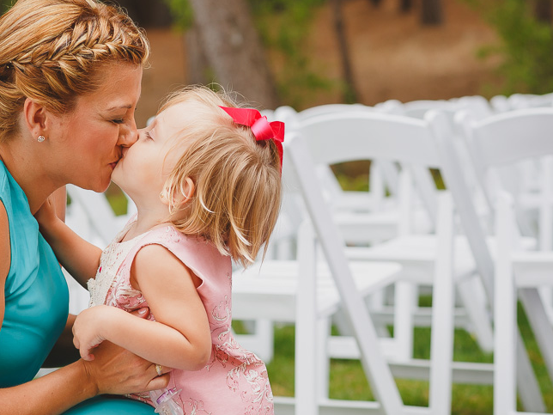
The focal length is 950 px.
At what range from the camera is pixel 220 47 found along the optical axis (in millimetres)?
9498

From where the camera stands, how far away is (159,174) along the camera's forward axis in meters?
1.97

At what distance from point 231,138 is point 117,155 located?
9.5 inches

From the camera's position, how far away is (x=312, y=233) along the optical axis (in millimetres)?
3195

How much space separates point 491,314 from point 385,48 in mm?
20848

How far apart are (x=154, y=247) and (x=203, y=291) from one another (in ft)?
0.44

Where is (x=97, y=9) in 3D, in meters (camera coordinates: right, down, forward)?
(-0.35, -0.39, 1.84)

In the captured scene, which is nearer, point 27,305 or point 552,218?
point 27,305

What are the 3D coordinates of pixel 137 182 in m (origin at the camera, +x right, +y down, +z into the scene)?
(-0.29, -0.05, 1.98)

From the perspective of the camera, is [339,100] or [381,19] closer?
[339,100]

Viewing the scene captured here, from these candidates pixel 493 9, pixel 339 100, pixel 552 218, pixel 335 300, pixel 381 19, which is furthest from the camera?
pixel 381 19

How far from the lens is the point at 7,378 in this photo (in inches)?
73.6

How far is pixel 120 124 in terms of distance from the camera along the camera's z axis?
1896 millimetres

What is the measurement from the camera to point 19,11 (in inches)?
70.8

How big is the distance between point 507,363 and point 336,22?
1491 cm

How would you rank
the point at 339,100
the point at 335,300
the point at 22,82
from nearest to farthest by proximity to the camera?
the point at 22,82 < the point at 335,300 < the point at 339,100

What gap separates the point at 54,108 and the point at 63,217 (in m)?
0.60

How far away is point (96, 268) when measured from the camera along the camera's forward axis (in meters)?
2.22

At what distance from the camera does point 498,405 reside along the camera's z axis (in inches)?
137

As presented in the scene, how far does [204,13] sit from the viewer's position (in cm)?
941

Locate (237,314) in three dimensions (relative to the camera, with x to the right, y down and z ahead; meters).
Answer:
(-0.14, 0.37, 3.28)

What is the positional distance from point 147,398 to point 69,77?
0.70m

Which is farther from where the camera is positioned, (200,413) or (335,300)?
(335,300)
